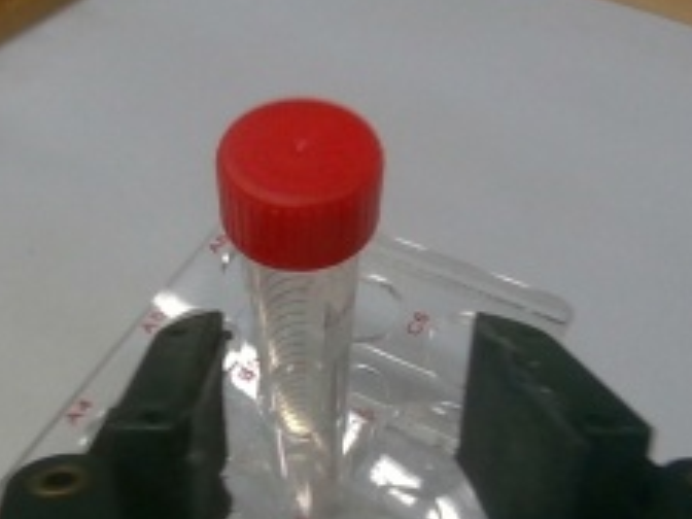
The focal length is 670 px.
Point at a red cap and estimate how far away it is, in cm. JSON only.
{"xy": [301, 146], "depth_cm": 8.1}
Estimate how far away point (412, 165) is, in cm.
26.7
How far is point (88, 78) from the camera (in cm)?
31.5
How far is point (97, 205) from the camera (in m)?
0.264
